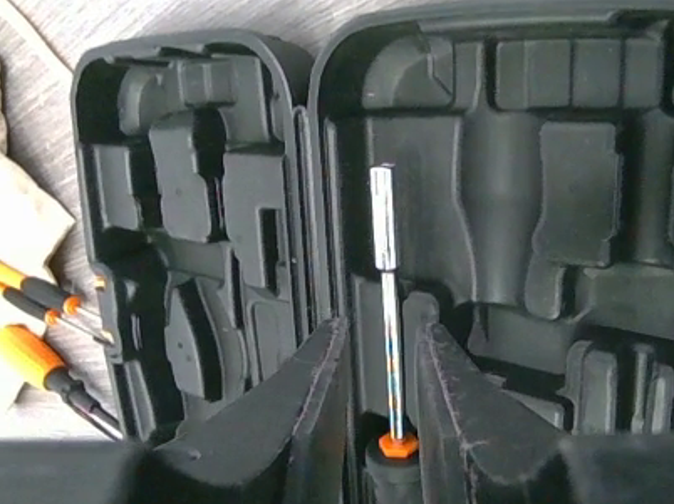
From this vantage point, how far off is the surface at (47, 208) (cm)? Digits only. 40.6
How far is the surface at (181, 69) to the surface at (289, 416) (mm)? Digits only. 228
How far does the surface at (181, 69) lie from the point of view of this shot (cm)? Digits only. 28.7
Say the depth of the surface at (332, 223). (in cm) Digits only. 22.9
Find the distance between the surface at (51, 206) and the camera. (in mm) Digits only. 407
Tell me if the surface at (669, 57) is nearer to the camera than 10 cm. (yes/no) no
